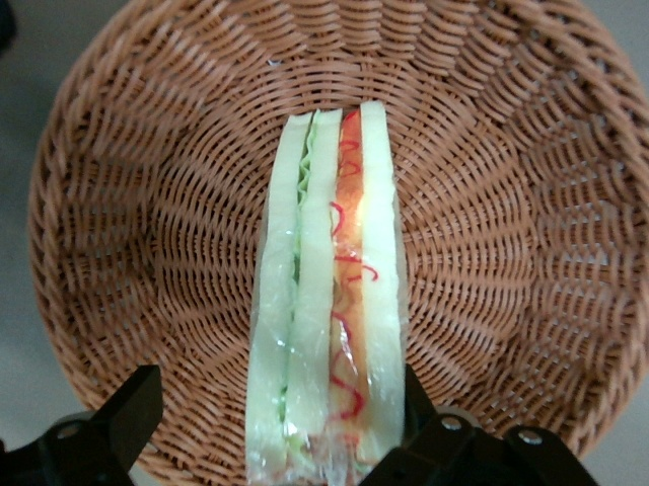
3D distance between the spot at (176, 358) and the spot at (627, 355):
23.6 centimetres
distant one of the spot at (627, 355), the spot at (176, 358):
The spot at (176, 358)
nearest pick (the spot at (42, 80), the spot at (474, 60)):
The spot at (474, 60)
